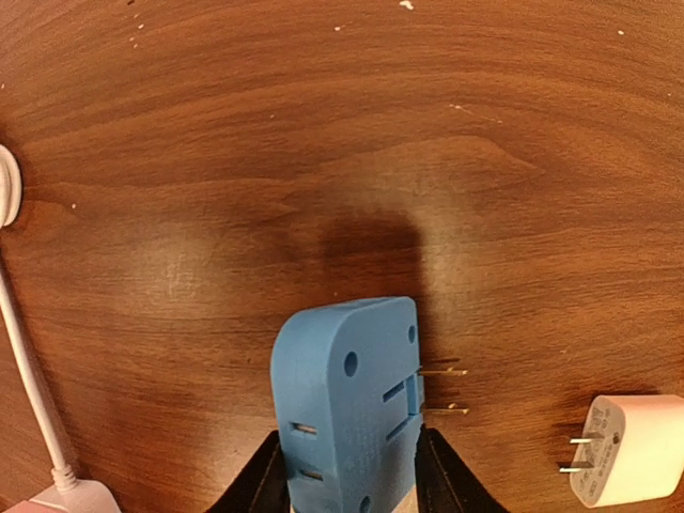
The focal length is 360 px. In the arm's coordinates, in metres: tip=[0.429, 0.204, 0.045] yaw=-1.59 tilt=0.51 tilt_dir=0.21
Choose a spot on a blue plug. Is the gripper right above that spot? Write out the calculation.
Blue plug: at (345, 362)
Where the gripper would land: (353, 448)
Error right in the picture ≈ 0.000 m
Error up in the picture ≈ 0.029 m
Picture right, in the arm's axes = (cos(yaw), sin(yaw)) = (cos(-1.59), sin(-1.59)) = (-0.019, -1.000)
Picture up, in the arm's axes = (-sin(yaw), cos(yaw)) = (1.000, -0.019)
Move = error right × picture right + error up × picture up = 0.000 × (-0.019, -1.000) + 0.029 × (1.000, -0.019) = (0.029, -0.001) m
Goal = tip + move = (0.429, 0.204) + (0.029, -0.001) = (0.458, 0.203) m
Distance to move = √(0.029² + (-0.001)²) = 0.029 m
Lined up (within 0.02 m)? 0.029 ≥ 0.02, so no
